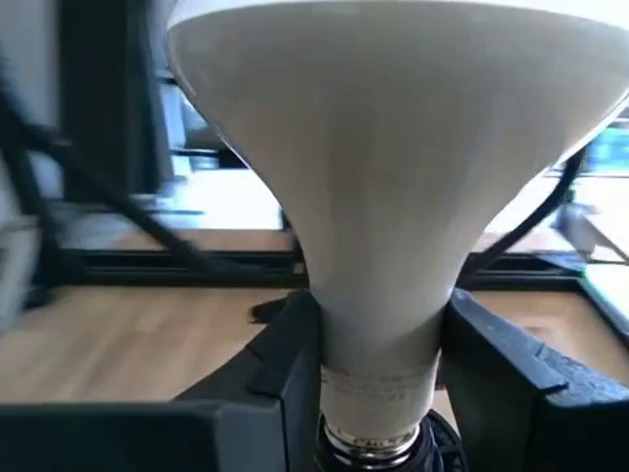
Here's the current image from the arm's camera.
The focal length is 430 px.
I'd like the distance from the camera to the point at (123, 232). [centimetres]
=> 70.7 centimetres
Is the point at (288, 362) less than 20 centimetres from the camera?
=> yes
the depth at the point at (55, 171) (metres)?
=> 0.558 metres
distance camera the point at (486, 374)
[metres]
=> 0.071 metres
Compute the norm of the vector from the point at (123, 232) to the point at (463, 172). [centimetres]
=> 72.1 centimetres
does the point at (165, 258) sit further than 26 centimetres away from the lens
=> yes
